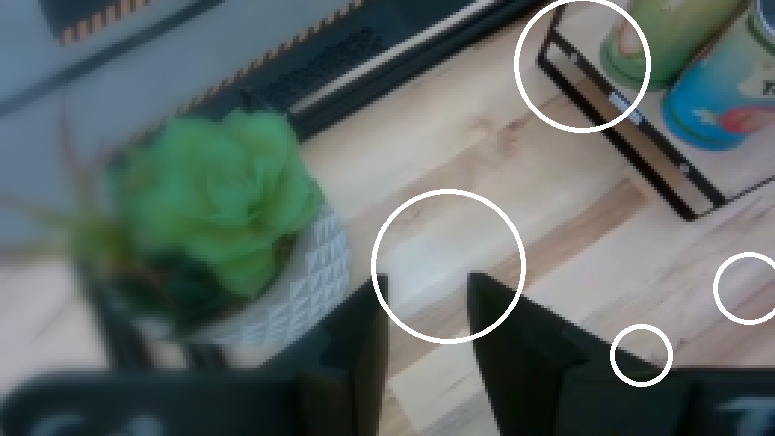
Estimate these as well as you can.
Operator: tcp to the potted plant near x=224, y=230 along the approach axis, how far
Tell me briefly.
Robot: Approximately 8.4 cm.
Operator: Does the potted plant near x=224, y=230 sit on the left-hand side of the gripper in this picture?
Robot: Yes
